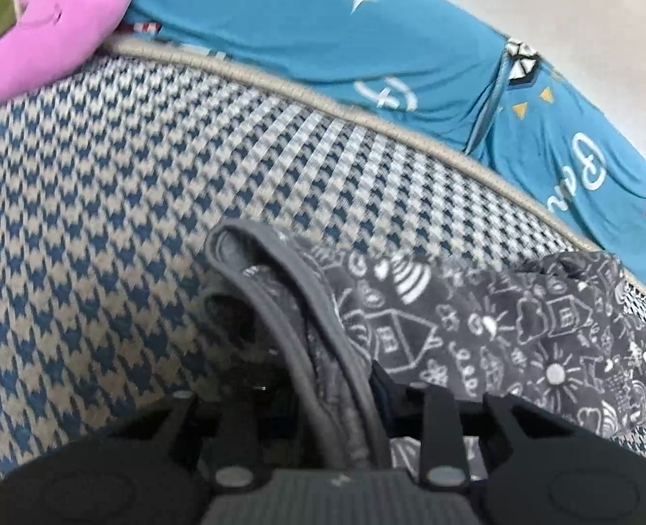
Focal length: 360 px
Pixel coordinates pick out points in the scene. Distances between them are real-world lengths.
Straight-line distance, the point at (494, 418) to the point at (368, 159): 0.30 meters.
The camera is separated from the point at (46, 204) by 0.20 meters.
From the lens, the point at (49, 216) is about 0.20 meters away.
